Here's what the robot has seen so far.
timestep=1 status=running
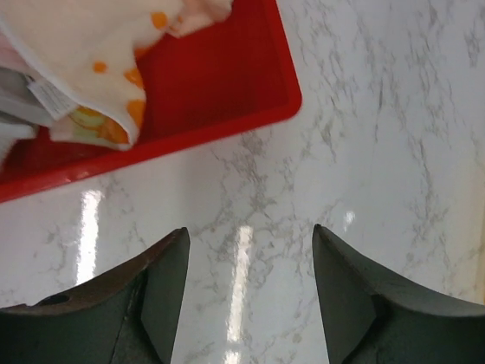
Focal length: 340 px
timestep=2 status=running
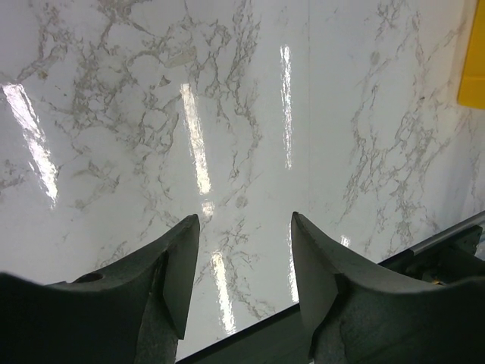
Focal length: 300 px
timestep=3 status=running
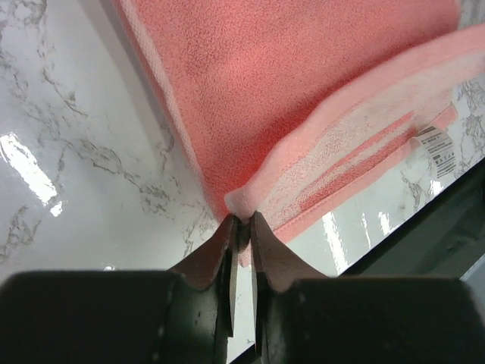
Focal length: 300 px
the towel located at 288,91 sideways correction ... 27 millimetres to the right
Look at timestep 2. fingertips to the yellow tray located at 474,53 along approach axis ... 252 millimetres
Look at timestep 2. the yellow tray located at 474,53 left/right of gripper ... right
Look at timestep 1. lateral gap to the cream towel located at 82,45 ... 132 millimetres to the left
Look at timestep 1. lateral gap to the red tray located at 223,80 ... 31 millimetres to the left
